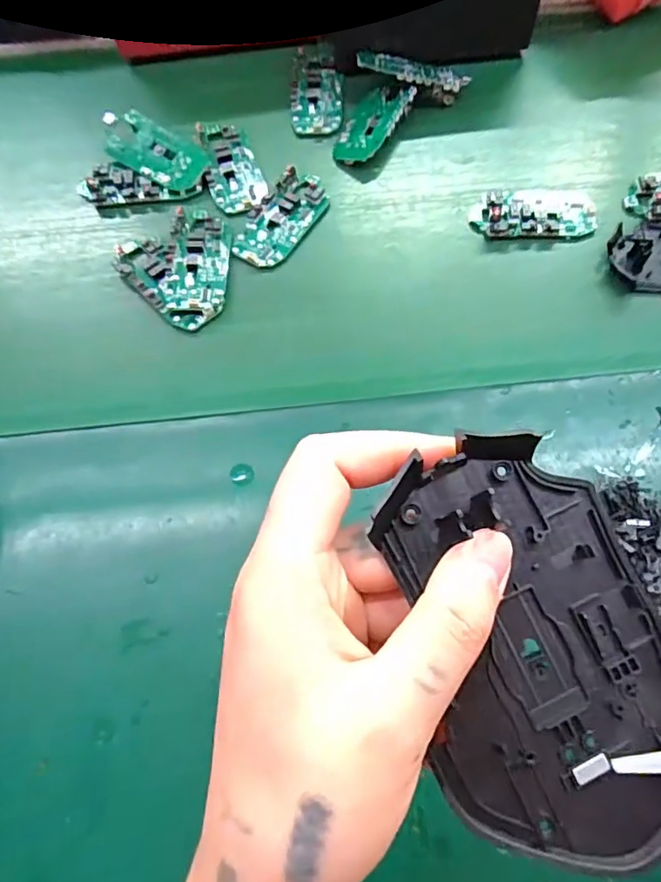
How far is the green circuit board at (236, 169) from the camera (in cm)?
45.0
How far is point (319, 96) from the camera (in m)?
0.48
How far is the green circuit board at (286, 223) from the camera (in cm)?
43.1
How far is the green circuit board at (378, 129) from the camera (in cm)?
46.7
